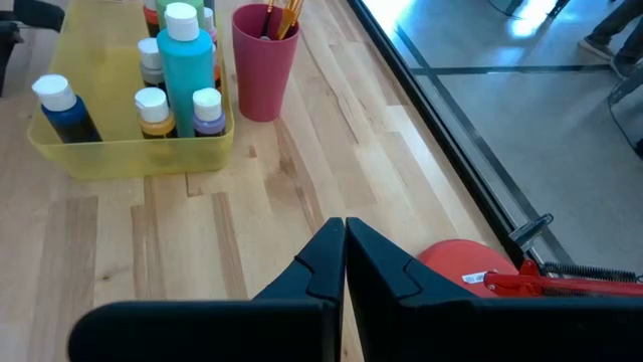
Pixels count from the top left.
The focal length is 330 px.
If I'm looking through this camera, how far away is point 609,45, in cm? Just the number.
276.9
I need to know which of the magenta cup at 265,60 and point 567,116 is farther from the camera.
point 567,116
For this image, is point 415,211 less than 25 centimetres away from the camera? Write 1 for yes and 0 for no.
0
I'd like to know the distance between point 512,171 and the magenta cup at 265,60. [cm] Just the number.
178.2
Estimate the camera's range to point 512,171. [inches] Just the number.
69.2
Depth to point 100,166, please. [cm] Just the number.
33.4
